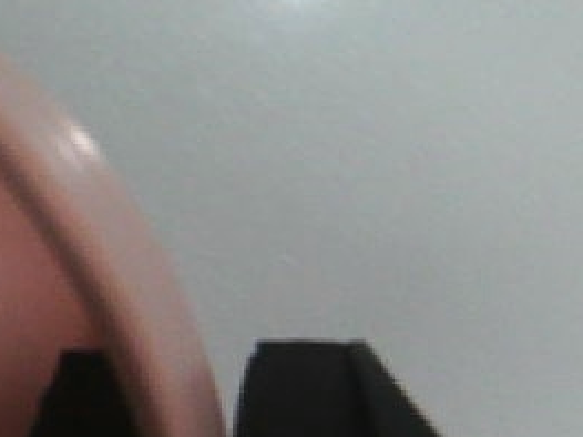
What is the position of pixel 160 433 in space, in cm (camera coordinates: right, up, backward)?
(-1.2, -1.9, -9.9)

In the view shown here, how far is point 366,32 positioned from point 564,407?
11.8 cm

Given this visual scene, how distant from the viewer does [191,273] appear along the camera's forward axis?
0.983 feet

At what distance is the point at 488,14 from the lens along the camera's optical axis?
1.067 feet

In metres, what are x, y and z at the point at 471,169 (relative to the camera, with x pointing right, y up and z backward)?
(0.050, 0.014, -0.309)

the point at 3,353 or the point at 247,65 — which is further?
the point at 247,65

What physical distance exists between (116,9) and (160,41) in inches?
0.69

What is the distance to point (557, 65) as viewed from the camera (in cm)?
32.0

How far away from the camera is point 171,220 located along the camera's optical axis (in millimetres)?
305

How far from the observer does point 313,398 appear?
0.11 m

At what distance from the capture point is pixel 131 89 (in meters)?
0.32

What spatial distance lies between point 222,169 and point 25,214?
0.17 m

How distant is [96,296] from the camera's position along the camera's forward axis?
242 mm

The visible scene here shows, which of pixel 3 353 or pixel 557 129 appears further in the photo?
pixel 557 129

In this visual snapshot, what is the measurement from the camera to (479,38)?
323 mm

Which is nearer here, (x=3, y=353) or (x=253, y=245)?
(x=3, y=353)

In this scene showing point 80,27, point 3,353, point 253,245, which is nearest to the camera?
point 3,353

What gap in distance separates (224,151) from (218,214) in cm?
1.9

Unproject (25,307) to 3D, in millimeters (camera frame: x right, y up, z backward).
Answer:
(-35, -12, -142)

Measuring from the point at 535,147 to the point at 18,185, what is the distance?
14.4 cm

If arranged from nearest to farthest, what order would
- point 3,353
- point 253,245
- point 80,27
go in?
point 3,353, point 253,245, point 80,27

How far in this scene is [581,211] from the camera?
0.30 metres

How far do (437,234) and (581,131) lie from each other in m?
0.05
